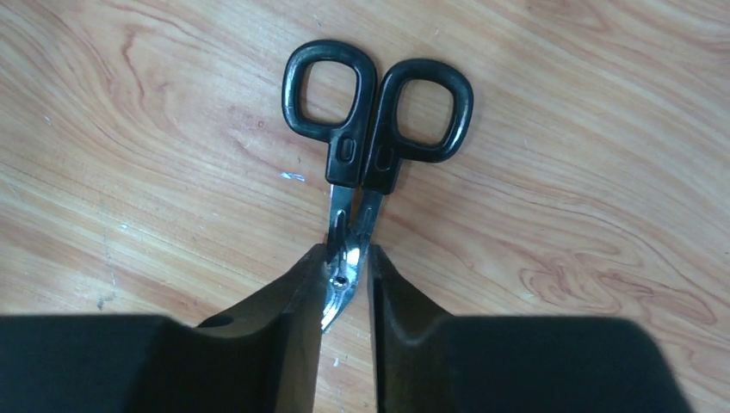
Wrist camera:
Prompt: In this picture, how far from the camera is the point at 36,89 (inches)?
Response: Its depth is about 5.3 inches.

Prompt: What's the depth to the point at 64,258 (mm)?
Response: 169 millimetres.

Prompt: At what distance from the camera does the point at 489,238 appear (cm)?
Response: 14.4 centimetres or so.

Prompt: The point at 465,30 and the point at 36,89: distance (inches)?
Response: About 6.1 inches apart.

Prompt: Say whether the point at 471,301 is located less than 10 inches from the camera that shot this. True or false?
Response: True.

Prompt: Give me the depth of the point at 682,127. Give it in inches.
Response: About 4.7 inches.

